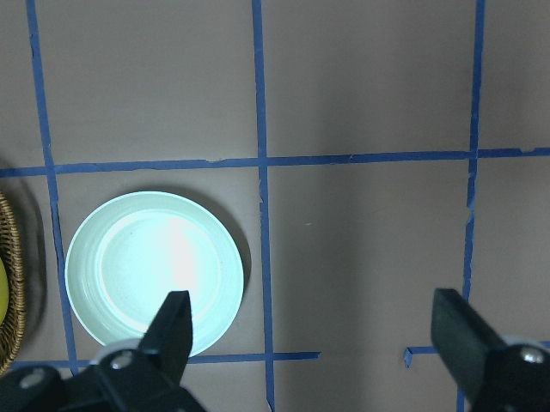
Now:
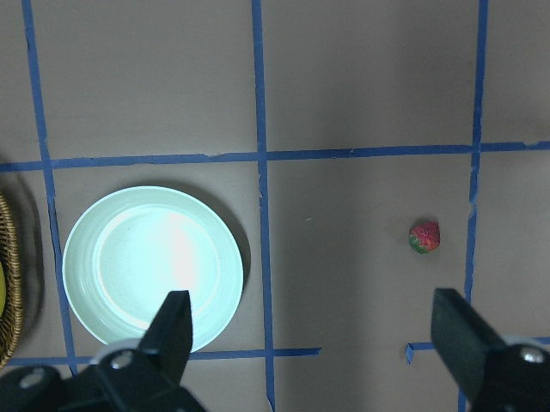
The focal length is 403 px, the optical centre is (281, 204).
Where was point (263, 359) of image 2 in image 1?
[263, 362]
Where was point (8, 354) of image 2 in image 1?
[10, 357]
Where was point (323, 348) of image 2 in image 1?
[322, 352]
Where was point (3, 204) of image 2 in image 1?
[7, 209]
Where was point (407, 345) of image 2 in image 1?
[406, 349]
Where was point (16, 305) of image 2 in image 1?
[19, 309]
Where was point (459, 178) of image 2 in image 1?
[457, 183]
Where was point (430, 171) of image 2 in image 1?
[428, 176]
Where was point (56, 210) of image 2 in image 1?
[59, 215]
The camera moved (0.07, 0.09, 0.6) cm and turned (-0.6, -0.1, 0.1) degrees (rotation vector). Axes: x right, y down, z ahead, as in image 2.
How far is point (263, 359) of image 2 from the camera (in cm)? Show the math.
Same point in image 1: (263, 362)
Lens distortion: small
Without the rotation = (263, 362) rotated by (0.6, 0.1, -0.1) degrees = (264, 357)
Parallax in y = 357 - 359 = -2 px, too small to triangulate
Depth by eye ≈ 48.7 cm
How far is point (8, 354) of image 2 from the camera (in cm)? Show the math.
Same point in image 1: (10, 357)
Lens distortion: small
Without the rotation = (10, 357) rotated by (0.6, 0.1, -0.1) degrees = (12, 352)
Parallax in x = 12 - 8 = 4 px, too small to triangulate
Depth by eye ≈ 43.8 cm
